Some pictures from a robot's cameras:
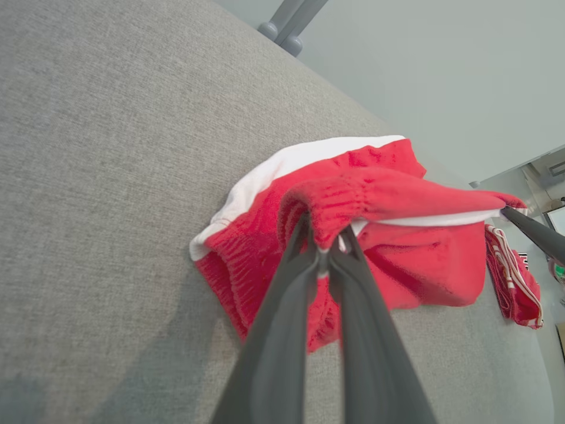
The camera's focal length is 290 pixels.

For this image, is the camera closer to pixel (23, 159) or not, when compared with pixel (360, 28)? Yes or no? Yes.
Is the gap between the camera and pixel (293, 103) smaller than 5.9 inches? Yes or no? No.
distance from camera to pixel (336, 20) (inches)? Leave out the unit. 22.7
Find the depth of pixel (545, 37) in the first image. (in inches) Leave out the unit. 21.8
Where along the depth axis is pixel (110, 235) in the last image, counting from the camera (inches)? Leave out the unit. 5.7
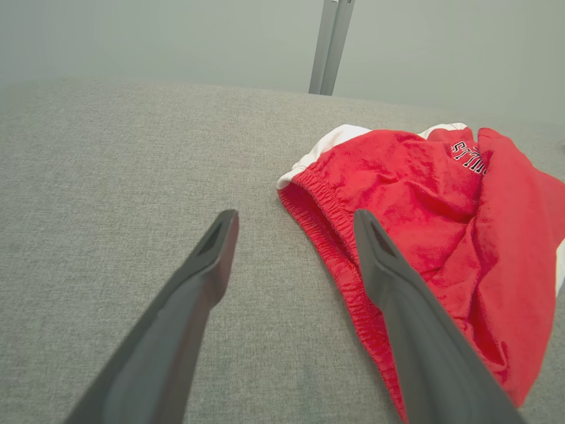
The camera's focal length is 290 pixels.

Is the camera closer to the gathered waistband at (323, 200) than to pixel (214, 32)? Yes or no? Yes.
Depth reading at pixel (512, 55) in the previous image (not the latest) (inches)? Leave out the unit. 23.7
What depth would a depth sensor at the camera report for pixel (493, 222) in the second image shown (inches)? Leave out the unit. 7.9
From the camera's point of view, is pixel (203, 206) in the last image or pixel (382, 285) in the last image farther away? pixel (203, 206) in the last image
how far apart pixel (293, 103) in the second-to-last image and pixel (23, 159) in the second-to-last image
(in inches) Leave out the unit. 8.1
